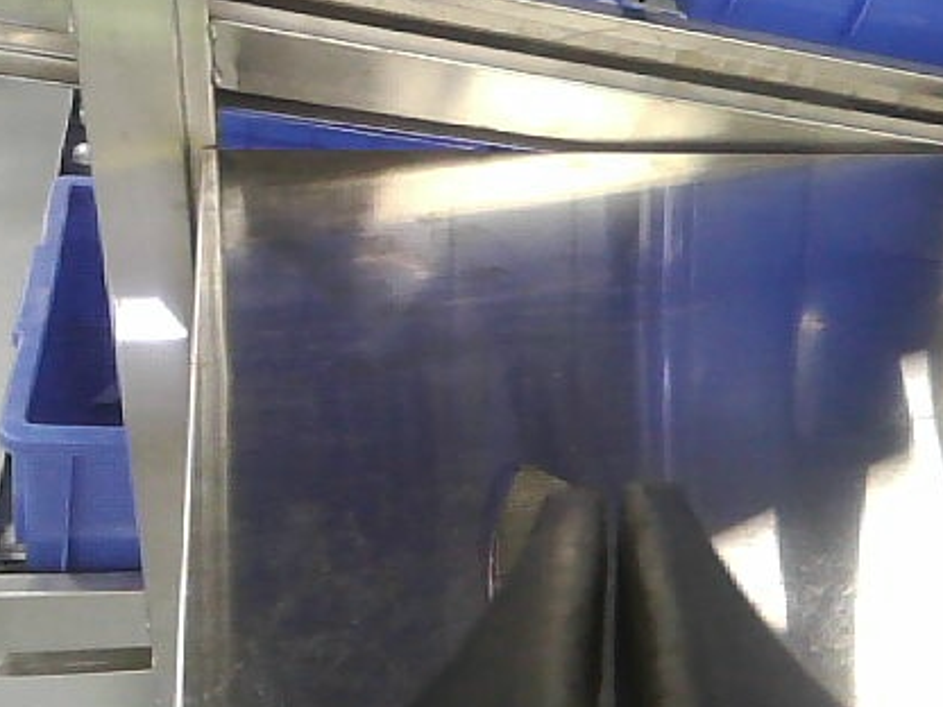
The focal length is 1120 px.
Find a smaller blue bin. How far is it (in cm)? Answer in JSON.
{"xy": [62, 433], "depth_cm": 80.3}
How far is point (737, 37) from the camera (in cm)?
73.0
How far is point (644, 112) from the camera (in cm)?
69.9
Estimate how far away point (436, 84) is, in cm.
64.5
